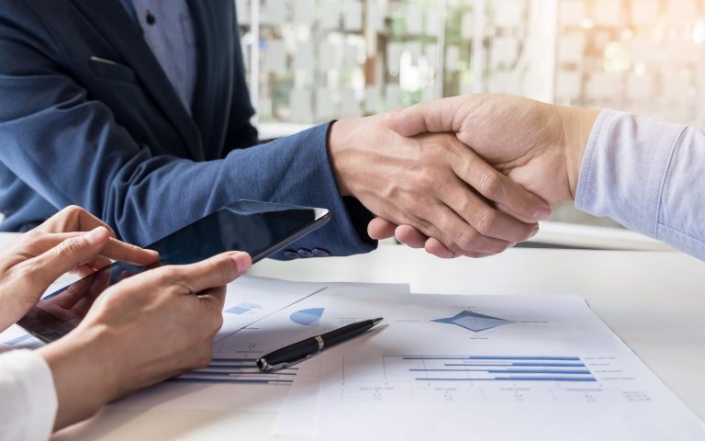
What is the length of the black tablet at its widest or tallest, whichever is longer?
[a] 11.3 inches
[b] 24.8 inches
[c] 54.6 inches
a
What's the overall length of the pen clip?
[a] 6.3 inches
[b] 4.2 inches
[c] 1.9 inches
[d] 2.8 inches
c
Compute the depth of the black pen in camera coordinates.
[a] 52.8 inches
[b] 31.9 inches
b
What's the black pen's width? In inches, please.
0.5 inches
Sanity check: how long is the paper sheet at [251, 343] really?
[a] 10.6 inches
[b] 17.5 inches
a
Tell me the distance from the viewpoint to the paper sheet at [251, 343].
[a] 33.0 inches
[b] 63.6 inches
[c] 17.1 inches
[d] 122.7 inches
a
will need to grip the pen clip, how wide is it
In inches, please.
0.2 inches
